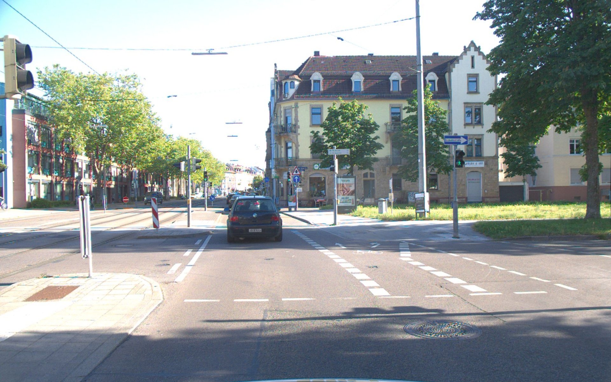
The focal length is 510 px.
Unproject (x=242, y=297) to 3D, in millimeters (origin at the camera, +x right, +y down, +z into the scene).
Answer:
(-1003, 1535, 7576)

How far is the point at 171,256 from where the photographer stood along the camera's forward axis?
12766 mm

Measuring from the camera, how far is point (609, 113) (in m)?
21.8

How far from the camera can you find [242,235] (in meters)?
15.0

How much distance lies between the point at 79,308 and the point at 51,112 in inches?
2424

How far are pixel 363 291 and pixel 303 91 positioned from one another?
5101 centimetres

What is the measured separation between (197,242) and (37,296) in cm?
890

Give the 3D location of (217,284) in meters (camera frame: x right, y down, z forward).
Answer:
(-1.55, 1.54, 8.58)

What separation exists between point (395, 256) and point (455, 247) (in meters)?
2.56

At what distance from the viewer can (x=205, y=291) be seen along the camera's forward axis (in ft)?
26.2

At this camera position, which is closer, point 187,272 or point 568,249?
point 187,272

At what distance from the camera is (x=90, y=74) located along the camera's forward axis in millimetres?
68680

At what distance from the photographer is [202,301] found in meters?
7.15

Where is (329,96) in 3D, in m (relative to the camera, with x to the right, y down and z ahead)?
(2.15, -9.70, 57.36)

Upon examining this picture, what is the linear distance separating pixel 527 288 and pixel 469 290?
0.92m

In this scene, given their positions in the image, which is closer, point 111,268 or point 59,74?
point 111,268

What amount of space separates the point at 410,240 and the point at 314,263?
6.01 meters

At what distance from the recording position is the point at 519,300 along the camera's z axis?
711cm

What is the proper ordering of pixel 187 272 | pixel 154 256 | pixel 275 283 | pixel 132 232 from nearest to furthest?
pixel 275 283 < pixel 187 272 < pixel 154 256 < pixel 132 232

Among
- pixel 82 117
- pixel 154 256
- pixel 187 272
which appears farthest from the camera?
pixel 82 117

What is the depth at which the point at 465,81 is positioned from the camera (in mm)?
58058

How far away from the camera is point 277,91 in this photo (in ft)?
216

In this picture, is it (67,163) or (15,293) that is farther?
(67,163)
